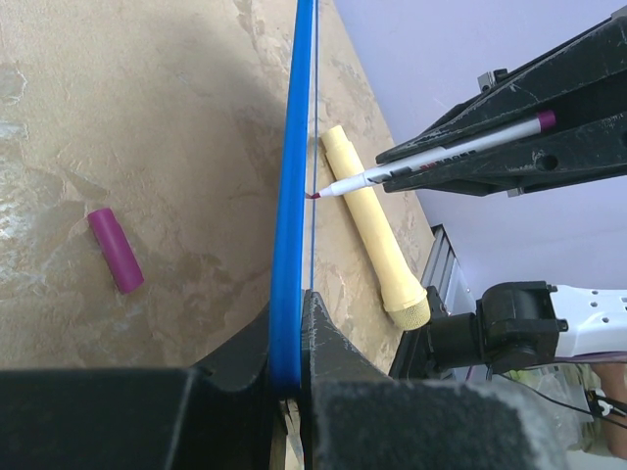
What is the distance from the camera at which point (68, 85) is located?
19.4cm

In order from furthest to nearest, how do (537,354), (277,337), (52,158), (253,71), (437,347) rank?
(437,347)
(537,354)
(253,71)
(52,158)
(277,337)

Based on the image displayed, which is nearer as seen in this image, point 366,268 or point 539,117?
point 539,117

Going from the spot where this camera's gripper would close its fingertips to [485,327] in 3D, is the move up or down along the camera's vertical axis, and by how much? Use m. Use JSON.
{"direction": "down", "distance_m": 0.075}

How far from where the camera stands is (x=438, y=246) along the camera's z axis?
67.3cm

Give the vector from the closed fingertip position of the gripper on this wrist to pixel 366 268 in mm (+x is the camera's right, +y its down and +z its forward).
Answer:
(60, 9, 272)

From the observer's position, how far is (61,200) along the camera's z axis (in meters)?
0.176

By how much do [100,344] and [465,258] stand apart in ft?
2.224

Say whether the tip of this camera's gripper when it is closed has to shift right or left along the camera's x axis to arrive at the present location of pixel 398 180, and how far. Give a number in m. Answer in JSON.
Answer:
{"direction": "right", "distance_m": 0.052}

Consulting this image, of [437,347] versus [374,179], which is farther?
[437,347]

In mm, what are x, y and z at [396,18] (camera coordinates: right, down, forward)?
(122, -350, 602)

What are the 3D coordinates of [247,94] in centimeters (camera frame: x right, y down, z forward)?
(-6.2, -12.3, 32.6)

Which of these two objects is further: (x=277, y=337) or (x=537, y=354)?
(x=537, y=354)

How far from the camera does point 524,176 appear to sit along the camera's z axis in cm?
21.8

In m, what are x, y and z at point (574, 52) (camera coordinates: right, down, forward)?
(0.115, -0.084, 0.170)

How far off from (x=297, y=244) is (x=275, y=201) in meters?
0.235

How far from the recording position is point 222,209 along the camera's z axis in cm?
26.2

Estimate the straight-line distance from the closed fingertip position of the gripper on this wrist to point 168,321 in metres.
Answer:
0.093

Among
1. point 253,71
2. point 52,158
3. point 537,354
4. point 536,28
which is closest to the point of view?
point 52,158

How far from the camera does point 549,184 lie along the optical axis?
0.223 metres

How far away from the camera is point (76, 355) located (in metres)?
0.163

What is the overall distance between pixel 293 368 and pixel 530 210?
0.687 m

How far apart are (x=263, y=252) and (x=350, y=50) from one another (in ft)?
1.462

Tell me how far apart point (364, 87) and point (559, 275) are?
18.92 inches

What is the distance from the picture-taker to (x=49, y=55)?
0.627ft

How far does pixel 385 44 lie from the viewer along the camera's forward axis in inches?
24.48

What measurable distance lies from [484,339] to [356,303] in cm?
16.2
